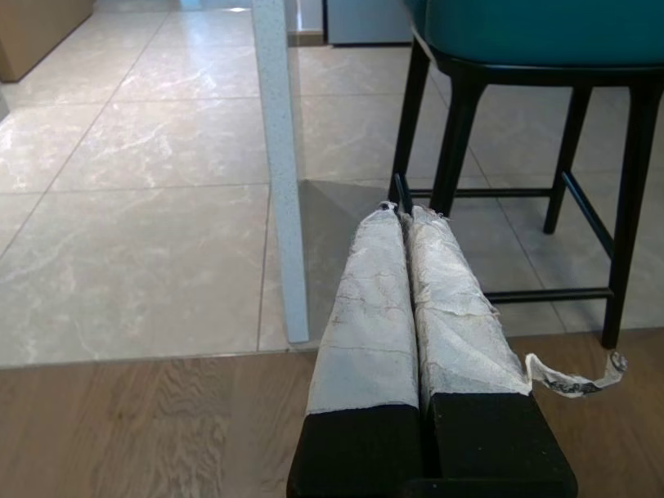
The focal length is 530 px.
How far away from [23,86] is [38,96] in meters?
0.156

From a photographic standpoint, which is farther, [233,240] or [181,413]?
[233,240]

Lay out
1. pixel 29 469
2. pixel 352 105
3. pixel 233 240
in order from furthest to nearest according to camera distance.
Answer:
1. pixel 352 105
2. pixel 233 240
3. pixel 29 469

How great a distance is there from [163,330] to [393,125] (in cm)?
110.1

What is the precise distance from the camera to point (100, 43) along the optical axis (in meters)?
2.561

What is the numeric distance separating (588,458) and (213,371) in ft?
2.237

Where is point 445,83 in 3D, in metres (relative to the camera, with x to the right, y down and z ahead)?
(0.461, -0.674, 2.121)

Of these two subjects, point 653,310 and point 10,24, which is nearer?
point 653,310

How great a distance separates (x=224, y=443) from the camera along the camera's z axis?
89.6 cm

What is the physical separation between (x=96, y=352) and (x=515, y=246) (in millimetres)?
976

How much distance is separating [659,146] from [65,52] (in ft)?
8.210

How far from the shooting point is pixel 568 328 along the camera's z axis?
3.538 ft

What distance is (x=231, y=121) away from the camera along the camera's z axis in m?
1.877

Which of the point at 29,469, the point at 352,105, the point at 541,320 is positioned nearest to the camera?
the point at 29,469

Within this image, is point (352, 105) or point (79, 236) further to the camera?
point (352, 105)

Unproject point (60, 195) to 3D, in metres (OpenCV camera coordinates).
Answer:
(-0.763, -0.150, 1.512)

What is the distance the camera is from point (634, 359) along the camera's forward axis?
39.71 inches

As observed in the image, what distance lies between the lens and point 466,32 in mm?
663

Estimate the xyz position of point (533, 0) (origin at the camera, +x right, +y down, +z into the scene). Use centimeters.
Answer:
(23.9, -29.4, 61.2)

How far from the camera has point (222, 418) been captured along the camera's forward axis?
0.936 meters

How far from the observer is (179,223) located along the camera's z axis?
4.581 feet

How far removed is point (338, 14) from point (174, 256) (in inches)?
63.17

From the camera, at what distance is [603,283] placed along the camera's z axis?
118.2 cm
